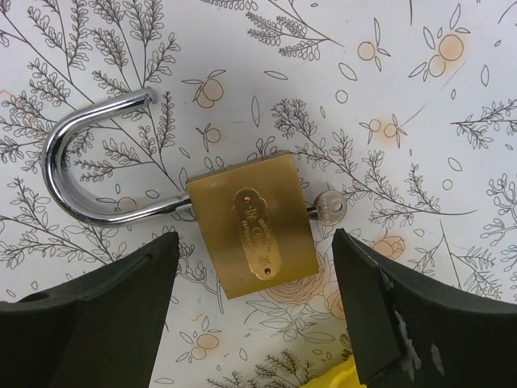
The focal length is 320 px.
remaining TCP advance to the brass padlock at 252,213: 0.008m
